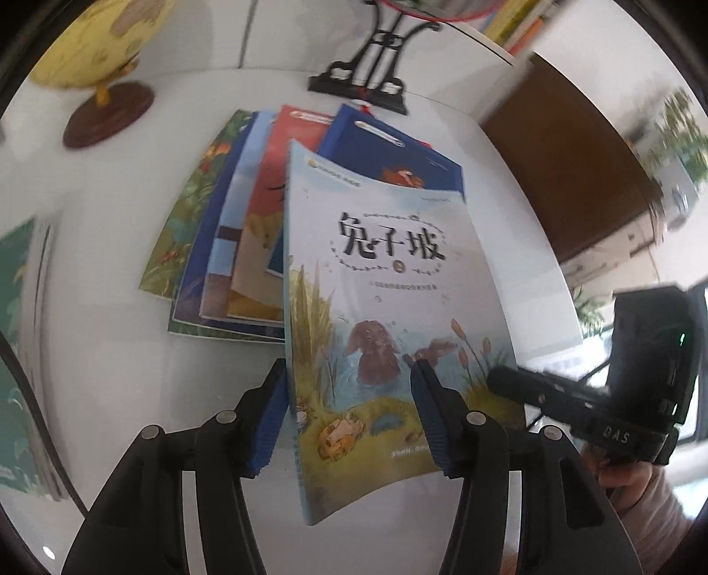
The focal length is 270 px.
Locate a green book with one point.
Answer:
(17,332)

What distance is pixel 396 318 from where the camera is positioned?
0.548 feet

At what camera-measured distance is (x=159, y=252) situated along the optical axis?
162mm

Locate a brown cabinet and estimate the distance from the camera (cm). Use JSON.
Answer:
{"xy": [562, 167], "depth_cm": 34.3}

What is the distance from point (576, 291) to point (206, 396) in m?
1.742

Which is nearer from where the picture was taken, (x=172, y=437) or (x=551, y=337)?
(x=172, y=437)

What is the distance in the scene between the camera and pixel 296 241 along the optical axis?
0.150 metres

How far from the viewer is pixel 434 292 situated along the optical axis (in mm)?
185

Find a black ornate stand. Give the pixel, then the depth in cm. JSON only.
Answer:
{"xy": [371, 79], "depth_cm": 30.3}

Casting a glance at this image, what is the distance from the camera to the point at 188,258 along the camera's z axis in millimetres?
158

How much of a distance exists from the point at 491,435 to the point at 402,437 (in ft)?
0.260

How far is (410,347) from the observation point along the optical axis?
0.530 feet

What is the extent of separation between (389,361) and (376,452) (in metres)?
0.053

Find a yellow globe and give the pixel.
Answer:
(89, 54)

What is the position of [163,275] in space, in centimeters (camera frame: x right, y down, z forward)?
(-13.1, -1.3, 15.8)

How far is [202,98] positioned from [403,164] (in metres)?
0.265

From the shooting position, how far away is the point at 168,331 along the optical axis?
5.65 inches

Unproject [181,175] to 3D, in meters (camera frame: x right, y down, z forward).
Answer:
(-0.153, -0.107, 0.194)

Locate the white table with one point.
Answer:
[111, 354]

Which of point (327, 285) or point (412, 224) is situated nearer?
point (327, 285)

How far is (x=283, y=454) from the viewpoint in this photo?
0.494ft

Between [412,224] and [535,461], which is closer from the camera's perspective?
[535,461]
